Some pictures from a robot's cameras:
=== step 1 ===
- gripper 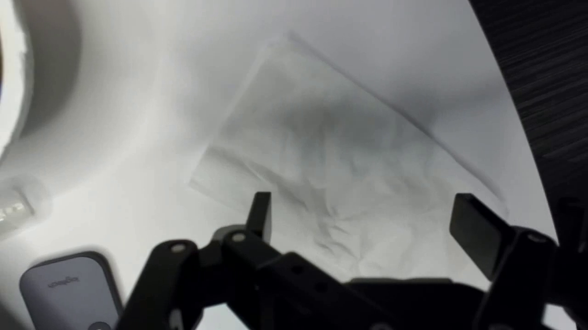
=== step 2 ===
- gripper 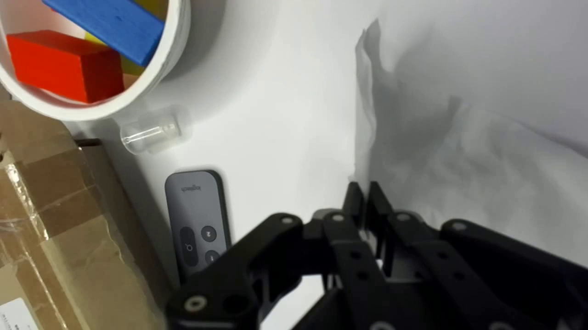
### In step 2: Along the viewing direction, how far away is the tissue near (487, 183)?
I'd estimate 211 millimeters.

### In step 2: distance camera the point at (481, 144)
Maybe 210 millimeters.

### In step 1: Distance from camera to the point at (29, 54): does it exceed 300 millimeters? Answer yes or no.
no

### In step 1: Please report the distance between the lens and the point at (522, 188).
I'd say 253 millimeters.

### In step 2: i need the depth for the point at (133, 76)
229 millimeters from the camera.

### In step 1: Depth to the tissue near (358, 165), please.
Maybe 227 millimeters.

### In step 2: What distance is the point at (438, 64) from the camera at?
Around 212 millimeters.

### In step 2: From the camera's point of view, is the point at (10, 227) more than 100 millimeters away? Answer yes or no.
yes

